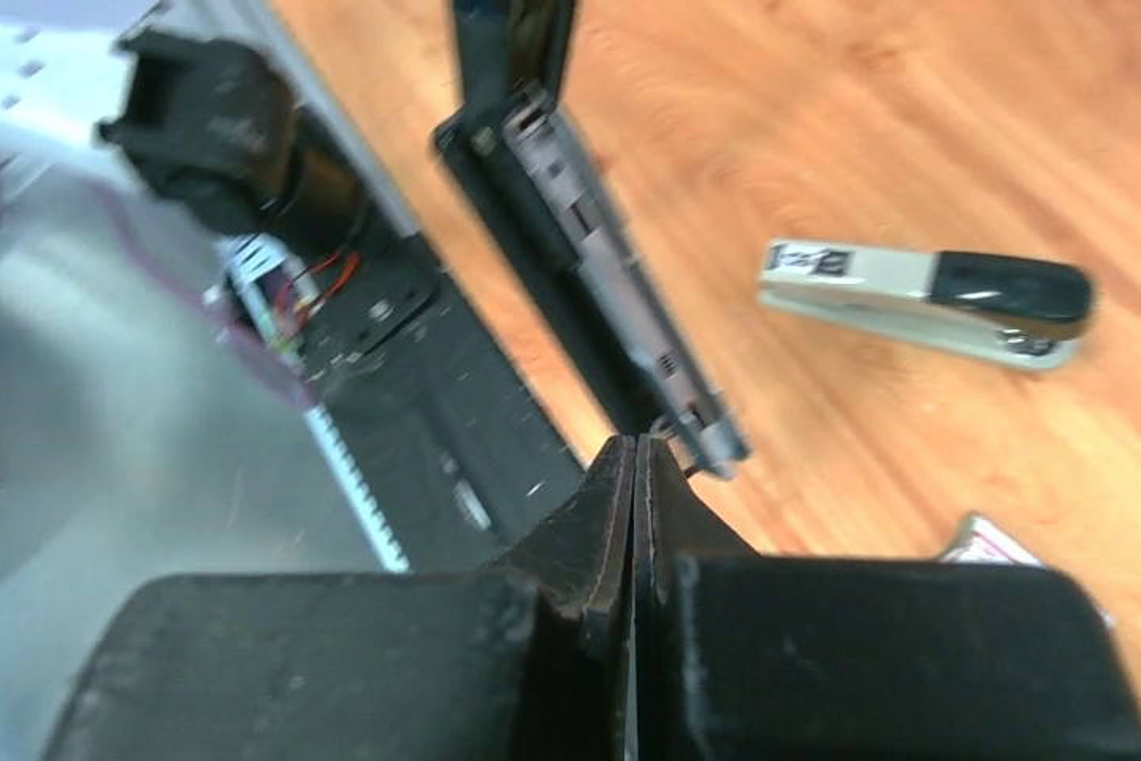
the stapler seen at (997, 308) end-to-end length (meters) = 0.142
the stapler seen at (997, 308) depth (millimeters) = 286
